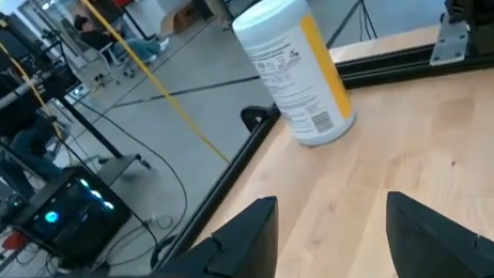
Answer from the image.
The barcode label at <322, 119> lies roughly 0.404 meters from the fingertips.
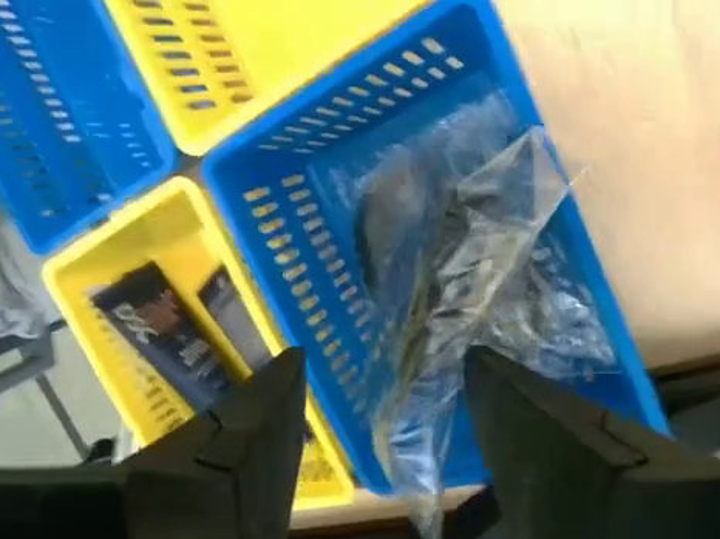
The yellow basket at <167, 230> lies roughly 0.174 meters from the fingertips.
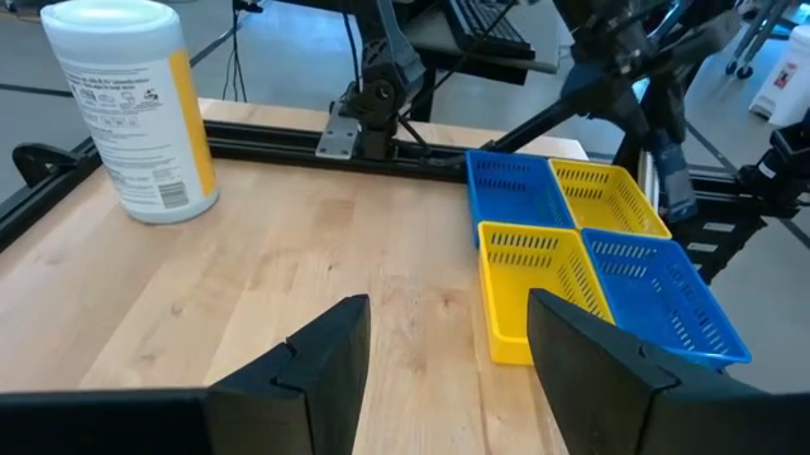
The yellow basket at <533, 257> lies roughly 0.377 meters from the fingertips.
